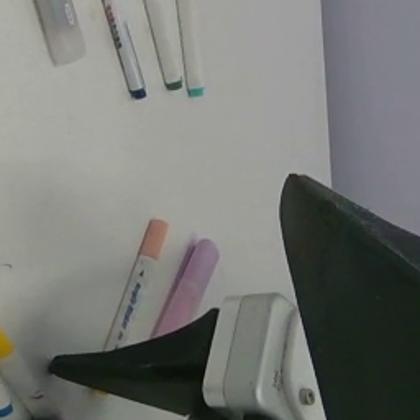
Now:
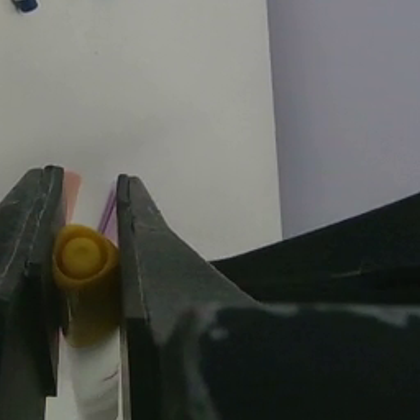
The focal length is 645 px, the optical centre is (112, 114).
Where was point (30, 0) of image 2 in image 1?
[141, 91]
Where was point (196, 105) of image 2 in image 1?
[260, 196]
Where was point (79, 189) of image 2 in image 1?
[166, 232]
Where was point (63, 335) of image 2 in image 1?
moved
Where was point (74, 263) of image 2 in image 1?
moved
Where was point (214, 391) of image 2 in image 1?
on the gripper
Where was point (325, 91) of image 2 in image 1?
[381, 205]
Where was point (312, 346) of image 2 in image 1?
on the gripper
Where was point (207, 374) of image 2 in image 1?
on the gripper
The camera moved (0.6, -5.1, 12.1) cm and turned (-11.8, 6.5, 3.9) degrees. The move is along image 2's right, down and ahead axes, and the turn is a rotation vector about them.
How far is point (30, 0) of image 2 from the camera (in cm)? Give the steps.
In image 1: (141, 91)
Lens distortion: small
With the camera's turn undone = (141, 91) rotated by (11.8, -6.5, -3.9) degrees = (61, -45)
Parallax in y = -45 - 0 = -45 px
Pixels from centre = -45 - 114 = -159 px
Depth = (focal length * move down - pixels from centre * move ahead) / parallax = (645 * (-5.1) - (-159) * 12.1) / (-45) = (-3289.5 - (-1923.9)) / (-45) = -1365.6 / (-45) = 30.3 cm
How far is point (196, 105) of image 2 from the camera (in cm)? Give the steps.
In image 1: (260, 196)
Lens distortion: small
With the camera's turn undone = (260, 196) rotated by (11.8, -6.5, -3.9) degrees = (185, 55)
Parallax in y = 55 - 105 = -50 px
Pixels from centre = 55 - 114 = -59 px
Depth = (focal length * move down - pixels from centre * move ahead) / parallax = (645 * (-5.1) - (-59) * 12.1) / (-50) = (-3289.5 - (-713.9)) / (-50) = -2575.6 / (-50) = 51.5 cm
